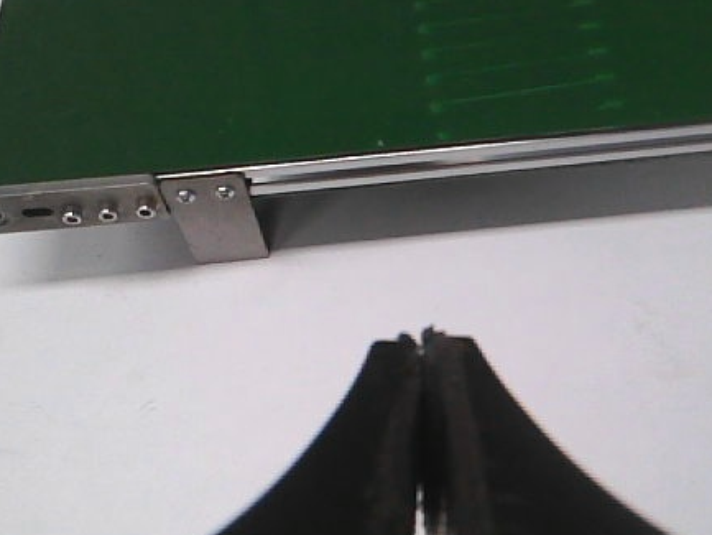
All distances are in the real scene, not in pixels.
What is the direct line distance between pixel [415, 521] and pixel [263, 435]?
26 cm
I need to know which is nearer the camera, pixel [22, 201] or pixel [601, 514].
pixel [601, 514]
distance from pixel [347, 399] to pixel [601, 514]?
4 cm
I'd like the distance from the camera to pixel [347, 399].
10 cm
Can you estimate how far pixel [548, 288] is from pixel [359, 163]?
11 cm
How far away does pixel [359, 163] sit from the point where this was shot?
33 cm
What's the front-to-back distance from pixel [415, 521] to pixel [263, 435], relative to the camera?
25 cm
